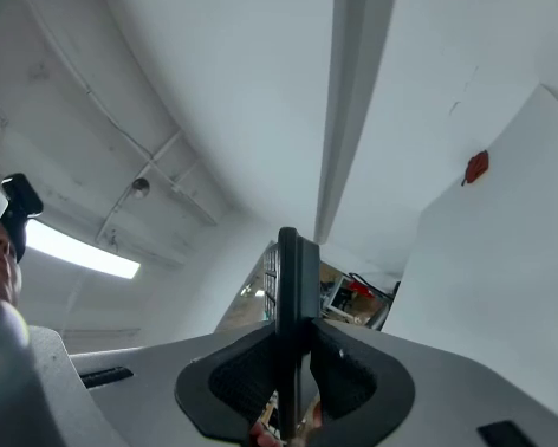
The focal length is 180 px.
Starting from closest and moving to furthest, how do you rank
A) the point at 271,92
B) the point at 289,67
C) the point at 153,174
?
the point at 289,67 → the point at 271,92 → the point at 153,174

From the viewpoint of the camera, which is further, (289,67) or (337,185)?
(337,185)

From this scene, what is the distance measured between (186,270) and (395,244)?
2.71m

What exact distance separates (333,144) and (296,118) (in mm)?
275

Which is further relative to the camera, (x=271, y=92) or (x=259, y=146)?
(x=259, y=146)

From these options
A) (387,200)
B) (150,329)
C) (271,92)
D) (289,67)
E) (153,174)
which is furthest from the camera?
(150,329)

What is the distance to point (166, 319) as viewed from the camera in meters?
2.24

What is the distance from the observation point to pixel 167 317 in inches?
88.69

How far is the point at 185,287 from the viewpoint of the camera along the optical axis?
2386 mm

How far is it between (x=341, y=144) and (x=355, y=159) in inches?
4.47

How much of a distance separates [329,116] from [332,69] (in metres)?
0.21

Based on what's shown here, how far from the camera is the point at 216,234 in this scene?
2.62m

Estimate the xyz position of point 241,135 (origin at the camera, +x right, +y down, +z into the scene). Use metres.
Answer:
(-0.244, -0.567, 1.087)

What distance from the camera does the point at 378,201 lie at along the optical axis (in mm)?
1097

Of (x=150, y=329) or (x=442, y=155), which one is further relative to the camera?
(x=150, y=329)

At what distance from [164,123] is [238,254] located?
1.81 m

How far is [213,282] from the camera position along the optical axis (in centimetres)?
239.3

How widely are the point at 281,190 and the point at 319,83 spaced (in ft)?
3.16

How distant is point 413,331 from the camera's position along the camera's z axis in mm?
514

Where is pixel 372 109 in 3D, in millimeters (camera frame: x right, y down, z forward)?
(380, -480, 616)

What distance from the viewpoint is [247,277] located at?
7.827 ft

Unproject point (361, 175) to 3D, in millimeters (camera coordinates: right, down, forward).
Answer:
(493, -295, 1001)

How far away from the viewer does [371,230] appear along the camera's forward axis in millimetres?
1443
